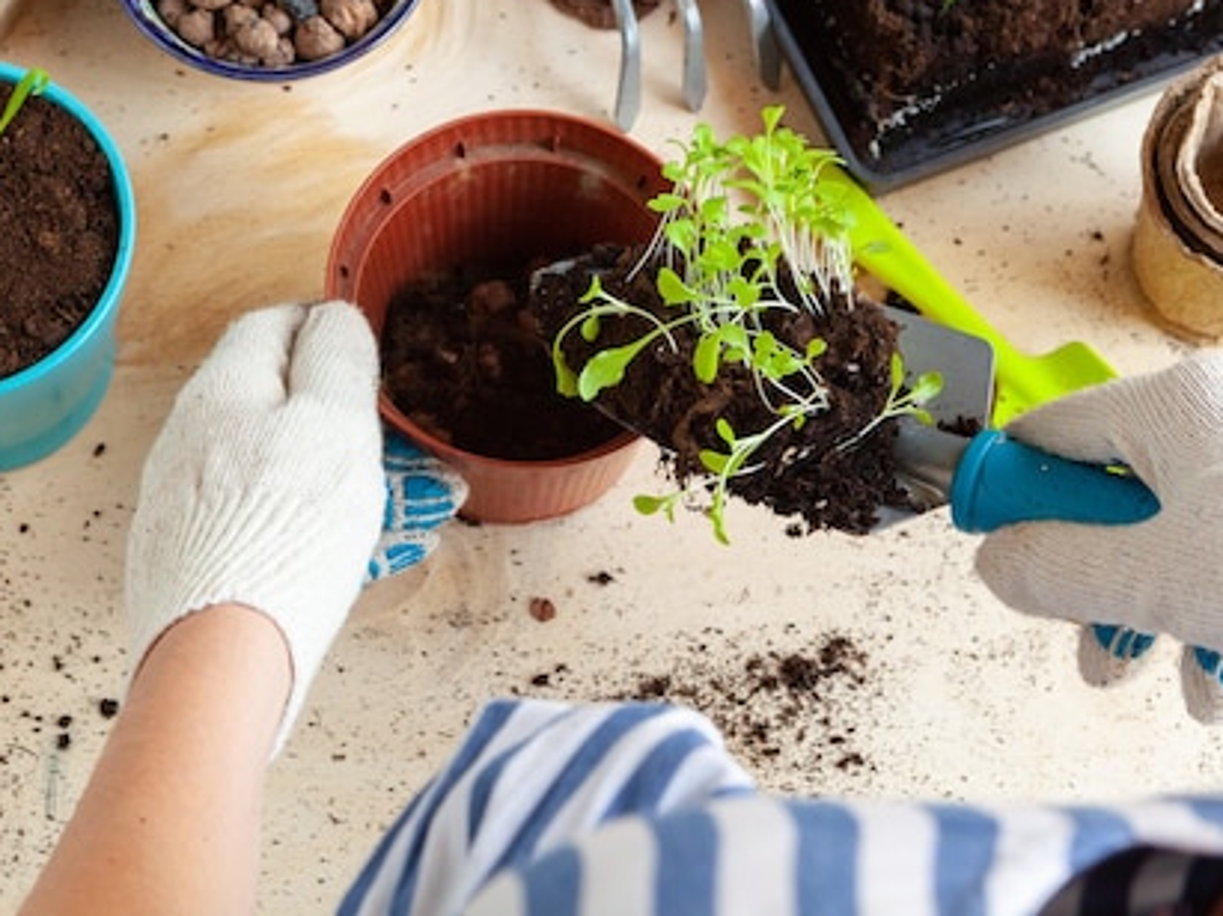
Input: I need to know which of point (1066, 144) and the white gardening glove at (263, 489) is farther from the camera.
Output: Point (1066, 144), I'd say.
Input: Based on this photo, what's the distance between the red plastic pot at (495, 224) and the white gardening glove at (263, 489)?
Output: About 15.8 cm apart.
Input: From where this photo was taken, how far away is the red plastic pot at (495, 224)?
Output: 96.0 cm.
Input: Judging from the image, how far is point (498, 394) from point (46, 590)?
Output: 18.4 cm
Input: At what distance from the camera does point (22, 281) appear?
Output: Looks like 89.6 cm.
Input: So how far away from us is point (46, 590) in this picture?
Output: Depth: 95.0 cm.
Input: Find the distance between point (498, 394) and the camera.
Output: About 92.3 cm from the camera.
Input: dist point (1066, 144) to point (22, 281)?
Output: About 42.8 cm.
